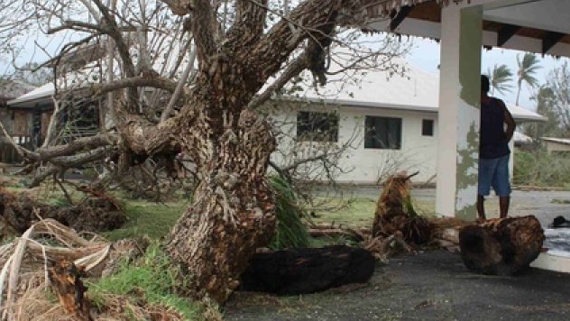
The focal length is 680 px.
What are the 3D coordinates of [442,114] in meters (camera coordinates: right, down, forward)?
(1.82, -0.54, 7.86)

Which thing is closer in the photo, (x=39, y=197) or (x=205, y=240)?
(x=205, y=240)

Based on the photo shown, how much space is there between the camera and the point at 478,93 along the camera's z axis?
7.79 metres

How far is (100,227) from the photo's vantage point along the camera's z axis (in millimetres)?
8206

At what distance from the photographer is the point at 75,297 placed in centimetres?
359

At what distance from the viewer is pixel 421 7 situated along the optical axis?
8.56 meters

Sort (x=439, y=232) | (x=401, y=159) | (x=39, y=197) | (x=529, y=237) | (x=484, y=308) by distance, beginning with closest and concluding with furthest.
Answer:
(x=484, y=308), (x=529, y=237), (x=439, y=232), (x=39, y=197), (x=401, y=159)

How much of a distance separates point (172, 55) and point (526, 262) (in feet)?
19.7

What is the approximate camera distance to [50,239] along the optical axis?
5104 millimetres

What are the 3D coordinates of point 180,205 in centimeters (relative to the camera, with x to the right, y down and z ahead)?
(-176, 75, 1146)

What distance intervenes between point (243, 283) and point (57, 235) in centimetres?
172

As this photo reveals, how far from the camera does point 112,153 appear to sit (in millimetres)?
8041

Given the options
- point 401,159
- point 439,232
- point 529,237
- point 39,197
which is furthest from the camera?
point 401,159

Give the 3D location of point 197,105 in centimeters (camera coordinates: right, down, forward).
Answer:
(-74, -47, 578)

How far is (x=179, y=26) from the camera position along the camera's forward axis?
28.0 ft

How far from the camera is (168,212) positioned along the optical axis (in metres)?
10.2

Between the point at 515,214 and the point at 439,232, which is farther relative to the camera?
the point at 515,214

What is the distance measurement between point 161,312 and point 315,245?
349cm

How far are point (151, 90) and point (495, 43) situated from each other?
209 inches

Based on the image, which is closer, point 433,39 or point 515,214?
point 433,39

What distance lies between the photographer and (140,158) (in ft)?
24.1

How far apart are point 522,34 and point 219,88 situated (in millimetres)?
6646

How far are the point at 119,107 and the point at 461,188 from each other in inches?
156
